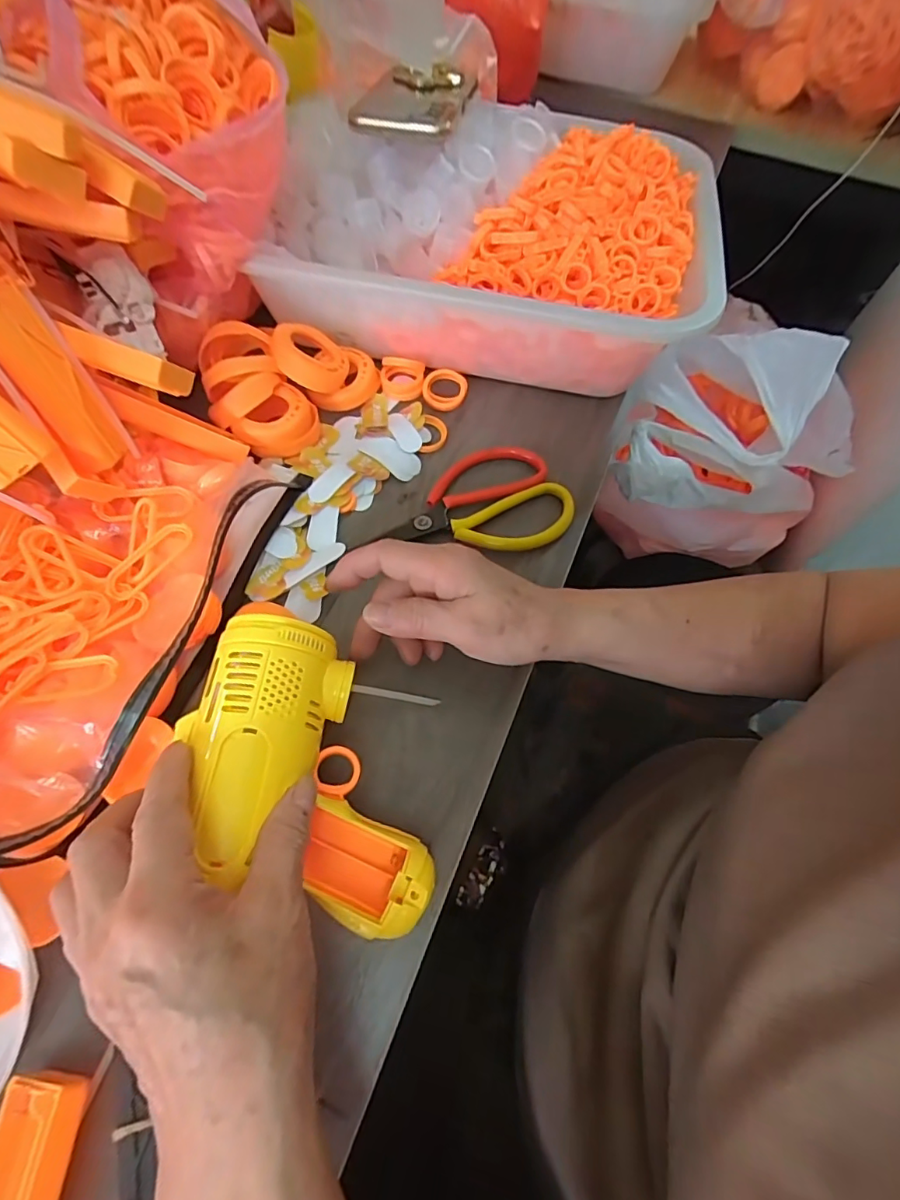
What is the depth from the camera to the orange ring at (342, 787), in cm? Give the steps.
Edge pixels: (337, 745), (337, 799)
True span across the line of sight ≈ 2.8 cm
Span in pixels = 799 - 745 = 54 px
Focal length ≈ 520 px
Depth = focal length × true span / span in pixels = 520 × 2.8 / 54 = 27.0 cm
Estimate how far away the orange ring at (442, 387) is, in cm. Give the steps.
Edge pixels: (421, 390), (468, 390)
True span across the line of sight ≈ 3.8 cm
Span in pixels = 468 - 421 = 47 px
Depth = focal length × true span / span in pixels = 520 × 3.8 / 47 = 42.0 cm
